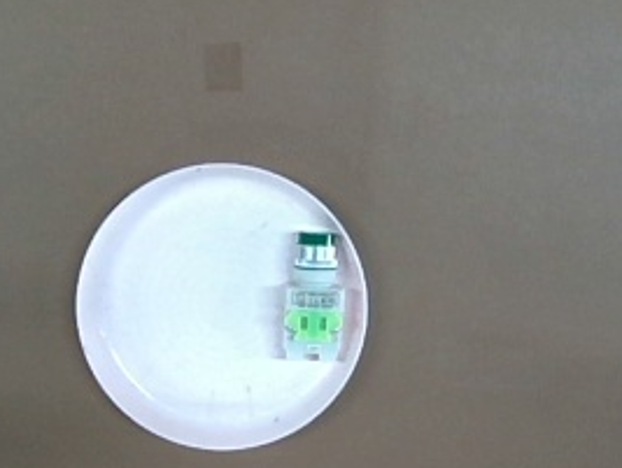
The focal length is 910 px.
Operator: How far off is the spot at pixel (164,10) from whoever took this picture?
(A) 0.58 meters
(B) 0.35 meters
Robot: (A) 0.58 meters
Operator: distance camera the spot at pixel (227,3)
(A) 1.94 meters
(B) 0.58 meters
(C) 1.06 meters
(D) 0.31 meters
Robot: (B) 0.58 meters
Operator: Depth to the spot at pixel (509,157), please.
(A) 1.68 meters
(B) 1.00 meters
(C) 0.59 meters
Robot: (C) 0.59 meters
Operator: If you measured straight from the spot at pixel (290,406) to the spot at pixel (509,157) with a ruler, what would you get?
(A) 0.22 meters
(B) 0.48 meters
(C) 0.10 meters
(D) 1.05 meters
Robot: (A) 0.22 meters
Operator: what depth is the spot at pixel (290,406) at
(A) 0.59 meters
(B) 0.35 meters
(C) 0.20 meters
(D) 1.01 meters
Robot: (A) 0.59 meters
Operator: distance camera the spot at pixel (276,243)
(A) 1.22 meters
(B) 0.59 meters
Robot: (B) 0.59 meters
